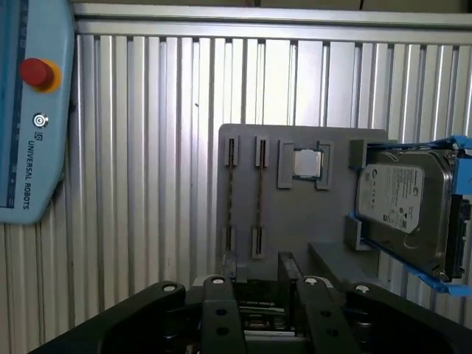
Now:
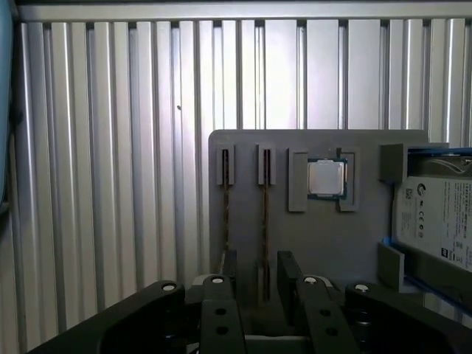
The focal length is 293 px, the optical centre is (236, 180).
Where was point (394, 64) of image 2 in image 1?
[364, 77]
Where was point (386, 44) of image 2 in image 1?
[359, 61]
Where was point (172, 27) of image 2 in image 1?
[194, 42]
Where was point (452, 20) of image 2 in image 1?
[410, 45]
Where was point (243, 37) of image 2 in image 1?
[248, 52]
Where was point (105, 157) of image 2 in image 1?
[138, 141]
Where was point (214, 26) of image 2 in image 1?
[226, 42]
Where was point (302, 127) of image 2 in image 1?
[291, 124]
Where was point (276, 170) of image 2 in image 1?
[270, 156]
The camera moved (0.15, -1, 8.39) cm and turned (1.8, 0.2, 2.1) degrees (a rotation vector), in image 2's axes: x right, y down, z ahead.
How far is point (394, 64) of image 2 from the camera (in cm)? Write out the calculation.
In image 1: (364, 77)
Lens distortion: small
With the camera's turn undone = (364, 77) rotated by (-1.8, -0.2, -2.1) degrees = (358, 83)
Shift in x = 358 - 394 = -36 px
Pixels from centre = 358 - 236 = 122 px
Depth = (focal length × move right - pixels from centre × move ahead) / shift = (293 × 0.15 - 122 × 8.39) / (-36) = (43.95 - 1023.58) / (-36) = -979.63 / (-36) = 27.2 cm
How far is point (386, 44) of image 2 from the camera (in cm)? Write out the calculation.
In image 1: (359, 61)
Lens distortion: small
With the camera's turn undone = (359, 61) rotated by (-1.8, -0.2, -2.1) degrees = (352, 67)
Shift in x = 352 - 386 = -34 px
Pixels from centre = 352 - 236 = 116 px
Depth = (focal length × move right - pixels from centre × move ahead) / shift = (293 × 0.15 - 116 × 8.39) / (-34) = (43.95 - 973.24) / (-34) = -929.29 / (-34) = 27.3 cm
